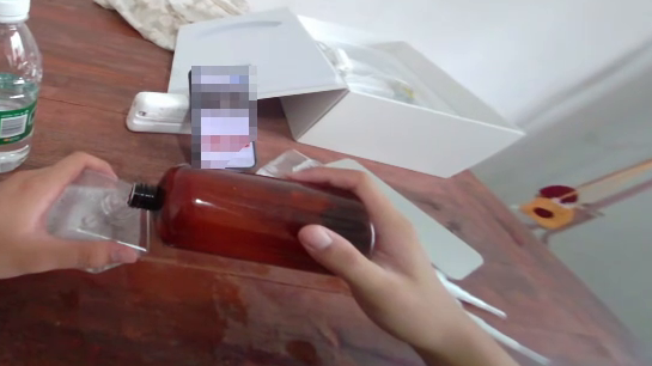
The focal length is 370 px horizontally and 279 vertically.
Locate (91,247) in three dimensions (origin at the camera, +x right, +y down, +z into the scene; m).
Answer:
(-0.134, 0.063, 0.227)

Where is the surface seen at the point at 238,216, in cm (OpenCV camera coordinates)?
(-4.8, 3.0, 25.0)

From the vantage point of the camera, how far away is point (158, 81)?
0.50 metres

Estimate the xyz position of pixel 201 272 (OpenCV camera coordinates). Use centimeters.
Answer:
(-9.7, 10.2, 34.7)

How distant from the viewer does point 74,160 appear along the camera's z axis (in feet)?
0.80

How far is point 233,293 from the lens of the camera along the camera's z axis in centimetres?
35.4

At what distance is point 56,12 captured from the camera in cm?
50.5

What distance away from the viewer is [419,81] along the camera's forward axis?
0.71 m

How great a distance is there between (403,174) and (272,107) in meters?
0.20

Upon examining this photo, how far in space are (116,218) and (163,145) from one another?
0.17m

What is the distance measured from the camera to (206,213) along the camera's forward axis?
0.796ft

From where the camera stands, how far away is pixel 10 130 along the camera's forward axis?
0.757ft

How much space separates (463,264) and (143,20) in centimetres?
61.3

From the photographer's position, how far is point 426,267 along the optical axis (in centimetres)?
30.1

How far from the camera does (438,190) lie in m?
0.62
